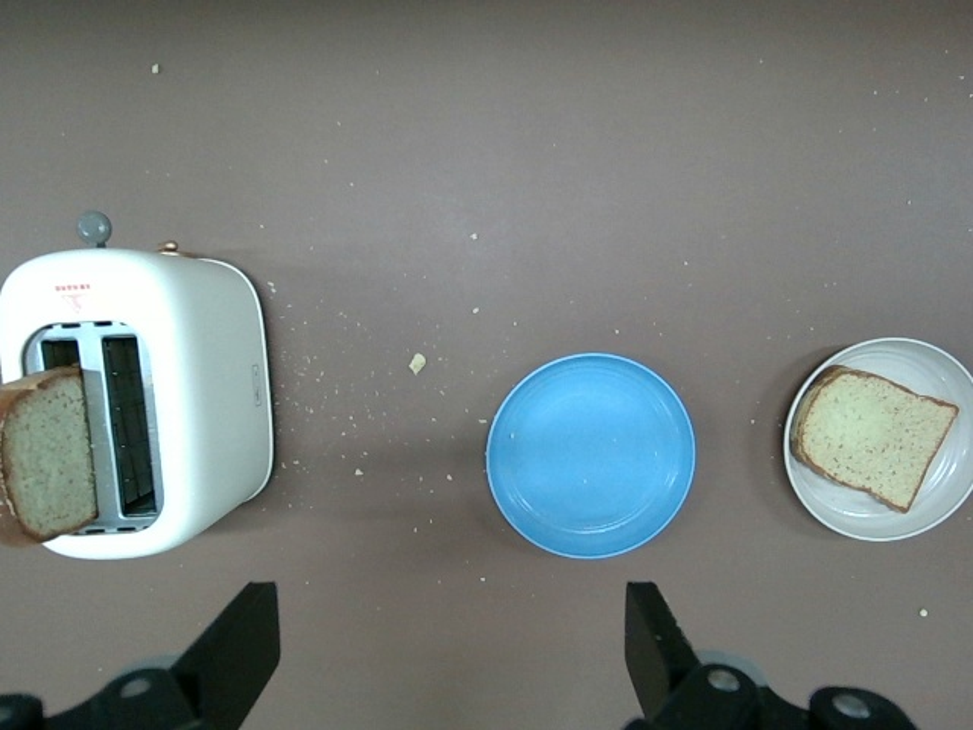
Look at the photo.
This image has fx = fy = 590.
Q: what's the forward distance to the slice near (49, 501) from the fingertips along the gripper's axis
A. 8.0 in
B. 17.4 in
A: A.
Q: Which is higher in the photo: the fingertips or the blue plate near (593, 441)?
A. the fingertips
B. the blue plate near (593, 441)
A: B.
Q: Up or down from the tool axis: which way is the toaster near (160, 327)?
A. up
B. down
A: A.
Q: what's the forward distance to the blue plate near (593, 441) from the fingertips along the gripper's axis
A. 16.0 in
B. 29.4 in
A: A.
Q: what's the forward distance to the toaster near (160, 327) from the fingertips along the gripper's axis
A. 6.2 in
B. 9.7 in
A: B.
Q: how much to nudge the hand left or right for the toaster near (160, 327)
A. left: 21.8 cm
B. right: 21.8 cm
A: A.
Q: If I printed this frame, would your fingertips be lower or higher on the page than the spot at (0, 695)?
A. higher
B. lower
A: A.
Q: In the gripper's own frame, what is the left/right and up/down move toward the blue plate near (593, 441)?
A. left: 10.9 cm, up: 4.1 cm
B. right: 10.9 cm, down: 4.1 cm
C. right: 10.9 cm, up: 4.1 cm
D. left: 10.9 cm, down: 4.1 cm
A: B.
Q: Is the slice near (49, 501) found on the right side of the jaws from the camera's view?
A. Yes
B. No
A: B.
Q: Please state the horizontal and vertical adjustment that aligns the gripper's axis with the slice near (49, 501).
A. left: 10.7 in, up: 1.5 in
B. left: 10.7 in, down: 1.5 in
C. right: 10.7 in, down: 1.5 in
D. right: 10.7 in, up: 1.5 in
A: B.
